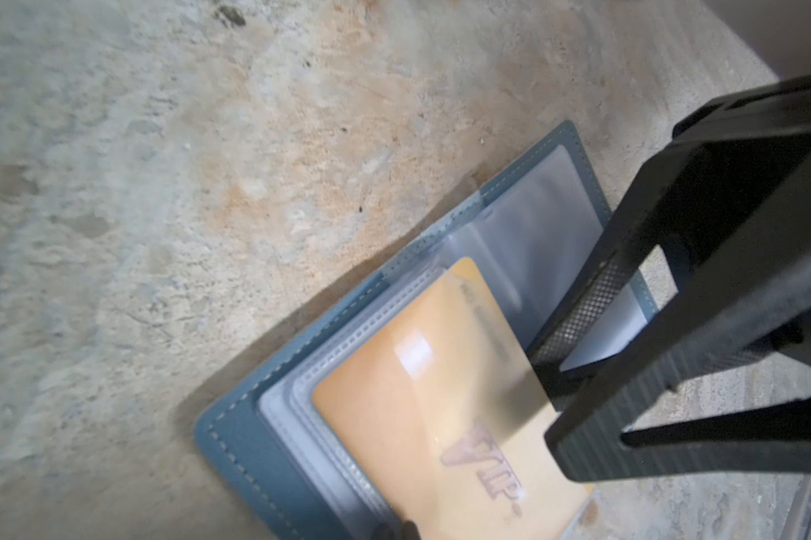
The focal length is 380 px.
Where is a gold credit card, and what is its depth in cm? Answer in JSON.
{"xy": [433, 404], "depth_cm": 9.9}
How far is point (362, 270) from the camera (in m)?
0.107
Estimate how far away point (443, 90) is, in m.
0.125
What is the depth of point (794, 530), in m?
0.235
